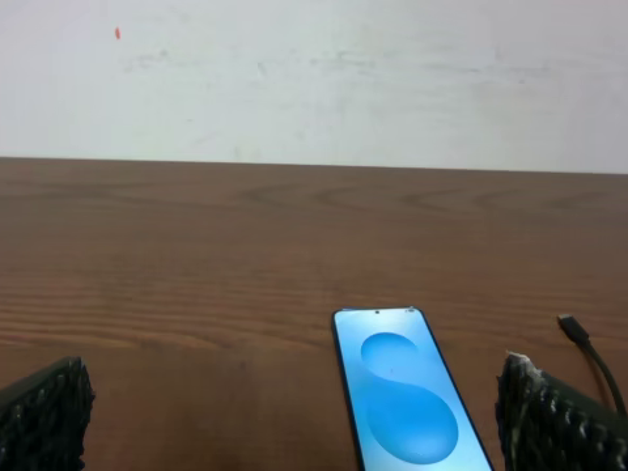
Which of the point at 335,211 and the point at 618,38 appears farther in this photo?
the point at 618,38

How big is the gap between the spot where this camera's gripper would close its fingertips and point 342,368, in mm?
216

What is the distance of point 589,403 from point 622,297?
396mm

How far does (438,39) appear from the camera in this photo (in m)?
0.520

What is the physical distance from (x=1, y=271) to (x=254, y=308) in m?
0.233

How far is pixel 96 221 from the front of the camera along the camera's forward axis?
449 millimetres

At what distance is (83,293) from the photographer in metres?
0.353

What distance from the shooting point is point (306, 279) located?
1.273 feet

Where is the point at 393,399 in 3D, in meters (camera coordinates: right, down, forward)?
(0.051, 0.107, 0.277)

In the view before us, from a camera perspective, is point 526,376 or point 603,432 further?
point 526,376

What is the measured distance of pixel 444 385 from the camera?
287 mm

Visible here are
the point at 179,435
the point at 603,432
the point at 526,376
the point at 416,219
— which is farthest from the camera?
the point at 416,219

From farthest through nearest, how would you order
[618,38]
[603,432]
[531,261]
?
[618,38] > [531,261] > [603,432]

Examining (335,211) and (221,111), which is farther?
(221,111)

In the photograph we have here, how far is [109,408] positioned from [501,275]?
0.350 metres

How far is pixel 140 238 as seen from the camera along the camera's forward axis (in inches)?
16.83

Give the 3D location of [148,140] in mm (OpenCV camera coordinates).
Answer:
(-222, -127, 562)

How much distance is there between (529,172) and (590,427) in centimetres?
62.9

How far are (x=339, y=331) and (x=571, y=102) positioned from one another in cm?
47.9

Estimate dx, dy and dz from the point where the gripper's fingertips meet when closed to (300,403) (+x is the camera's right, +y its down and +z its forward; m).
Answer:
(-0.006, 0.077, 0.183)

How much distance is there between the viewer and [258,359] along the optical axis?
12.12 inches

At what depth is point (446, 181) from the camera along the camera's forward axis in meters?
0.586

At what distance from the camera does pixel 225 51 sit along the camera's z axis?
51.1cm

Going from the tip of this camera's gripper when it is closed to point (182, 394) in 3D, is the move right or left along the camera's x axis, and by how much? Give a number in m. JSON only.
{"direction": "left", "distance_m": 0.084}

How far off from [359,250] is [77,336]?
26.0 centimetres

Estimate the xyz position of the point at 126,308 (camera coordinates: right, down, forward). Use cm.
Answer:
(-15.4, 5.9, 34.2)

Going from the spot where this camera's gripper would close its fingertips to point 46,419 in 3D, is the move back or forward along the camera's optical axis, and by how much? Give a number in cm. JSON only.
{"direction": "back", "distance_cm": 1.7}
